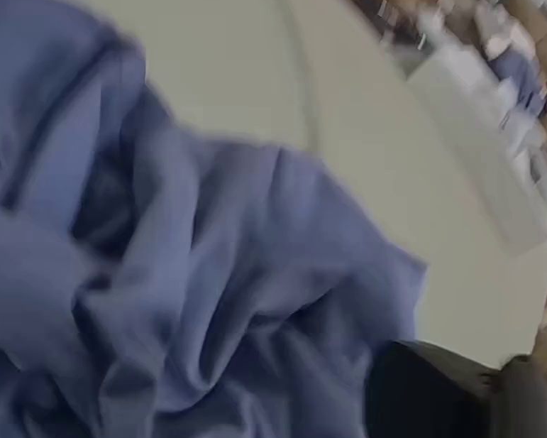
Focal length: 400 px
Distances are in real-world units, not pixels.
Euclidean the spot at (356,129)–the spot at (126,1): 24.9 cm
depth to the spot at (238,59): 33.0 cm
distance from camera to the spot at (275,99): 33.6 cm
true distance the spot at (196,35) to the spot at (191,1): 5.1 cm
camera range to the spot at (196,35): 31.2 cm
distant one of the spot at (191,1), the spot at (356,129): The spot at (356,129)
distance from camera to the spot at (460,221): 46.3 cm
